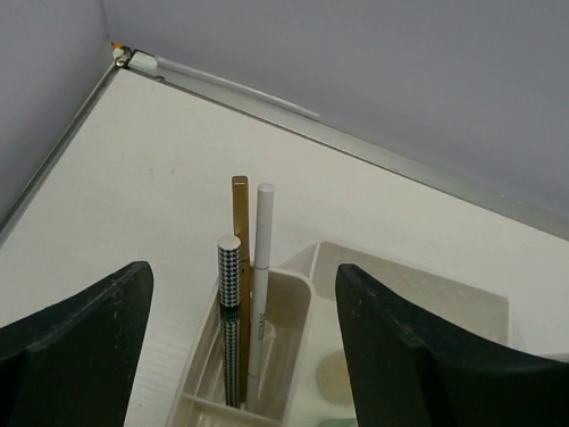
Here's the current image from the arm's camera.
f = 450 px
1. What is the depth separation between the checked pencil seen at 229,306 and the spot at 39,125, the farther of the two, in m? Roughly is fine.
approx. 0.16 m
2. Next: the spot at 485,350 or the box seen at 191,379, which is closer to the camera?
the spot at 485,350
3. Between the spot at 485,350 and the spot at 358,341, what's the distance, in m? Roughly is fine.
approx. 0.04 m
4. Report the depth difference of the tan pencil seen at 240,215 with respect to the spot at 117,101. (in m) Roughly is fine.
approx. -0.21 m
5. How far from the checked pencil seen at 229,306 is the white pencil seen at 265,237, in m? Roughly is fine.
approx. 0.04 m
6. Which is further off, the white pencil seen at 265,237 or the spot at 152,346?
the spot at 152,346
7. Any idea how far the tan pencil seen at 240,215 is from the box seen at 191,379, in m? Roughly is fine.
approx. 0.07 m
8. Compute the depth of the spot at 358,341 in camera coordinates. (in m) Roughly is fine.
approx. 0.12 m
